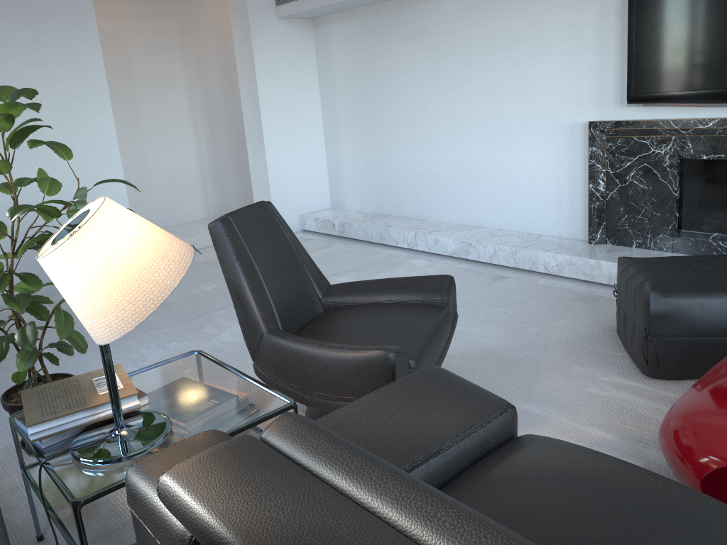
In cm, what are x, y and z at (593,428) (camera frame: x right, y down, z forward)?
(80, 63, 218)

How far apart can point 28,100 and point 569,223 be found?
3730 mm

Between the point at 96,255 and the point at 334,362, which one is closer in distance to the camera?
the point at 96,255

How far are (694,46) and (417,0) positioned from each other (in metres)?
2.13

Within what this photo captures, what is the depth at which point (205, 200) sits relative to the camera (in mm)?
6953

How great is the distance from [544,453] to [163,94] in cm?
598

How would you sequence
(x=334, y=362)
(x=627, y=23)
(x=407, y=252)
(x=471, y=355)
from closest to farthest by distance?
(x=334, y=362)
(x=471, y=355)
(x=627, y=23)
(x=407, y=252)

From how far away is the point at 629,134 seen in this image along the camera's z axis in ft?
12.1

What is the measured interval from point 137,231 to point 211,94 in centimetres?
576

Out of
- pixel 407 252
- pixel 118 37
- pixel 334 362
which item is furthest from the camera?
pixel 118 37

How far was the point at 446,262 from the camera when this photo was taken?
4409mm

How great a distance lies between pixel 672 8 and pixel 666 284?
1.66 meters

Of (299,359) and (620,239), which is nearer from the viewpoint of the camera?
(299,359)

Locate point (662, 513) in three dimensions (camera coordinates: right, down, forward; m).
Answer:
(0.58, 0.52, 1.22)

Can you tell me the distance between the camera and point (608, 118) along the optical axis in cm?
380

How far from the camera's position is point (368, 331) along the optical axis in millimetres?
2283

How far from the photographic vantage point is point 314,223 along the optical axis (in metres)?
5.69

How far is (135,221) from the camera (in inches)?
57.4

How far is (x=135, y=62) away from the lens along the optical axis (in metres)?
6.27

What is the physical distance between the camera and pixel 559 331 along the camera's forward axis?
305 cm

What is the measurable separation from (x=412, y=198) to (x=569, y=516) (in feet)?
13.4

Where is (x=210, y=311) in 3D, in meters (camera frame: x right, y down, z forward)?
(-0.91, 0.39, 3.75)

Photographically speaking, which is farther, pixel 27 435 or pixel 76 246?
pixel 27 435
